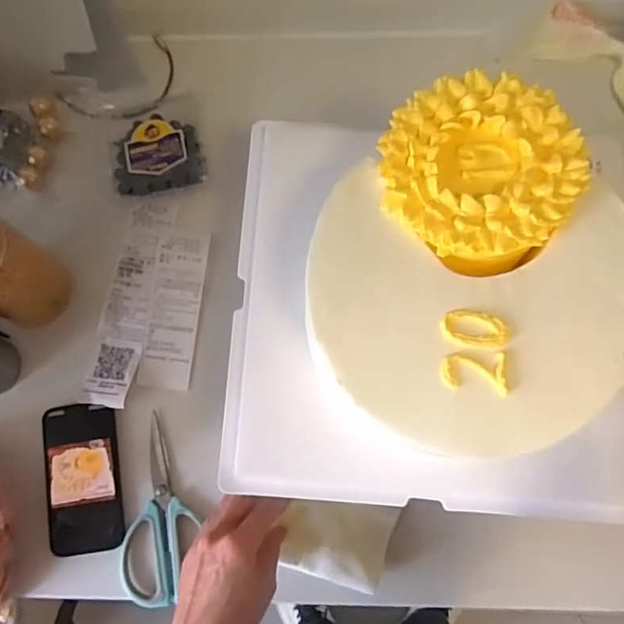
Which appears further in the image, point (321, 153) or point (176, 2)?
point (176, 2)

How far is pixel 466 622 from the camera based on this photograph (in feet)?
3.869

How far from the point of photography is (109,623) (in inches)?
47.30

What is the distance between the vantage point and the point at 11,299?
1.685ft

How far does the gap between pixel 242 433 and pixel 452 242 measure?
206 mm

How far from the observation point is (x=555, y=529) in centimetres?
69.2

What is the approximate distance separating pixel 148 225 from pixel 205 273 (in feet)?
0.303

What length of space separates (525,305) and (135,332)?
399 millimetres

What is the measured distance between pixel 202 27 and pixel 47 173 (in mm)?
284

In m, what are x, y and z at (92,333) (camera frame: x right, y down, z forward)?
(-0.240, 0.023, 0.579)

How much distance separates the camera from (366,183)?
36.7 centimetres

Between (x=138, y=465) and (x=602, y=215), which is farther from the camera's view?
(x=138, y=465)

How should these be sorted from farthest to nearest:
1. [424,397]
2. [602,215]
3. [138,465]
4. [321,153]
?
[138,465]
[321,153]
[602,215]
[424,397]

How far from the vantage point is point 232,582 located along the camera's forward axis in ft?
1.366

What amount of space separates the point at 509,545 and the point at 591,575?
0.384ft

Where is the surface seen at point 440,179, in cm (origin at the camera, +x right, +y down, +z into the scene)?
(8.3, -8.6, 36.0)

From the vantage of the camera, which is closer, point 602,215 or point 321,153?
point 602,215

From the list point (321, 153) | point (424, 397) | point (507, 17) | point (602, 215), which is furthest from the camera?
point (507, 17)

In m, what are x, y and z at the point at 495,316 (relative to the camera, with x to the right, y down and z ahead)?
(0.113, 0.003, 0.339)

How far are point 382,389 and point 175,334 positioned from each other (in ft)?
1.019

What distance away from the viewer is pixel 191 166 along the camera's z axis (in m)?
0.597

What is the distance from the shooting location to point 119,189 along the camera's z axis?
0.597m

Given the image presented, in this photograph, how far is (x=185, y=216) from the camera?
61.0 cm
